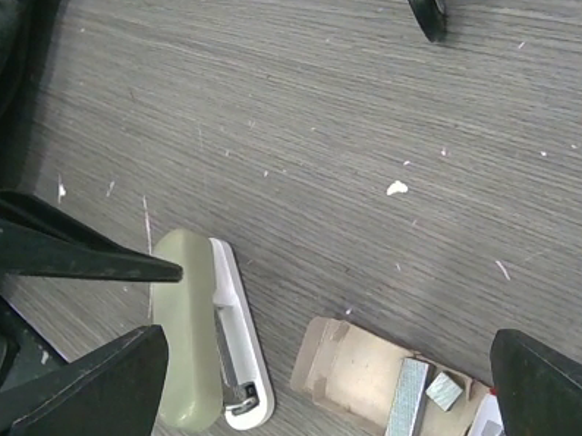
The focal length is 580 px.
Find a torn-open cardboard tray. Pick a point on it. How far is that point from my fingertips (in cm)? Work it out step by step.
Where the fingertips would meet: pixel (326, 341), depth ≈ 14.9 cm
Torn-open cardboard tray: pixel (348, 367), depth ≈ 27.3 cm
Ahead = object depth - fingertip depth = 27.3 - 14.9 = 12.4 cm
Right of the fingertips ≈ 0.8 cm
Down from the fingertips ≈ 2.7 cm
Total distance = √(ahead² + right² + down²) = √(12.4² + 0.8² + 2.7²) = 12.7 cm
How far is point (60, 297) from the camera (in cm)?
40.9
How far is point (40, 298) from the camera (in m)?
0.42
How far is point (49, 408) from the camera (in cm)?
9.2
